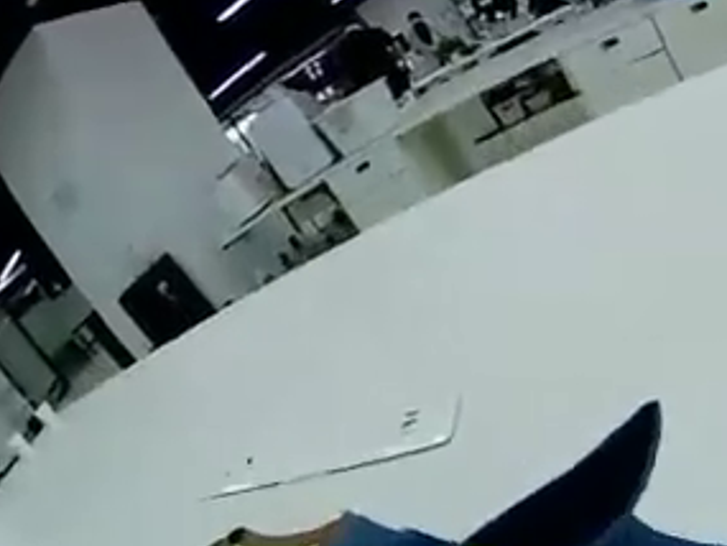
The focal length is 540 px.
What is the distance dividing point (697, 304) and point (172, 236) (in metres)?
2.822

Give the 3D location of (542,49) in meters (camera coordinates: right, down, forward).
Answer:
(0.767, -1.011, 2.157)

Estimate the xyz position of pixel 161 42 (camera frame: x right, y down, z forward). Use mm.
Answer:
(-1416, -1570, 3258)

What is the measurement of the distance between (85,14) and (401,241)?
3.065 meters

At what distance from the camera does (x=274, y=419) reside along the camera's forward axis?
57.7cm

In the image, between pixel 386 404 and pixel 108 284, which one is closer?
pixel 386 404

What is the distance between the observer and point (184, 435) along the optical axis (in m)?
0.712

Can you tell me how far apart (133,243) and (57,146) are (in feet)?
2.530

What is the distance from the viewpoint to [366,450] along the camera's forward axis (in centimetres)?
42.0

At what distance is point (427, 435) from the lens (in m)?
0.387

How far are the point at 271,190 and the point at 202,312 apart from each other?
0.732 m

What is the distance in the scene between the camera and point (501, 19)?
5039mm

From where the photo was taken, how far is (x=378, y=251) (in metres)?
0.870

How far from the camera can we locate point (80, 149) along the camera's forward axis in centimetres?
269.2

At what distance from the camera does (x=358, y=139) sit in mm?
2327

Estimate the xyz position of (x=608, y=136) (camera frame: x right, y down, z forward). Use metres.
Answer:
(0.342, -0.199, 0.690)

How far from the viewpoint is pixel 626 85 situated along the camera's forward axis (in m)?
1.815

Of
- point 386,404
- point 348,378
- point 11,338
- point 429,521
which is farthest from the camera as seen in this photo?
point 11,338

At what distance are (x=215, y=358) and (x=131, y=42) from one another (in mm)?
2949

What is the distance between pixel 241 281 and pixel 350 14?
4.181 metres

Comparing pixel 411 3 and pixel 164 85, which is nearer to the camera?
pixel 164 85

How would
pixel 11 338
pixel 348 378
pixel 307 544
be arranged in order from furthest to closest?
1. pixel 11 338
2. pixel 348 378
3. pixel 307 544

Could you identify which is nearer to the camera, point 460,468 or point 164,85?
point 460,468
